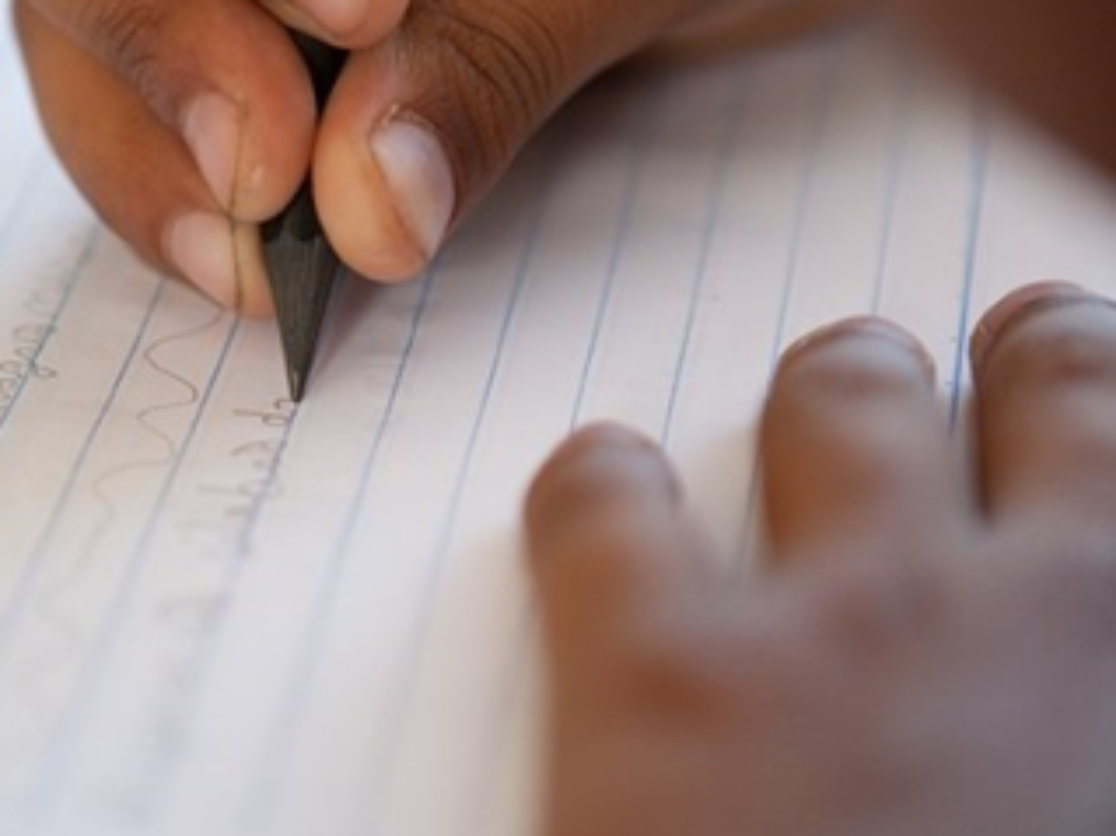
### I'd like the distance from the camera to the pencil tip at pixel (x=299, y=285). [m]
0.369 m

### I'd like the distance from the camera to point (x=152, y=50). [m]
0.374 m

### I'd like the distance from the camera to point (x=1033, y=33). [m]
0.316 m

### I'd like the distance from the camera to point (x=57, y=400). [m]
0.369 m

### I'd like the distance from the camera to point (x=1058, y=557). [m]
0.324 m

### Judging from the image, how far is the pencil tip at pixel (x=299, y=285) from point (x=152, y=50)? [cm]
2.5 cm

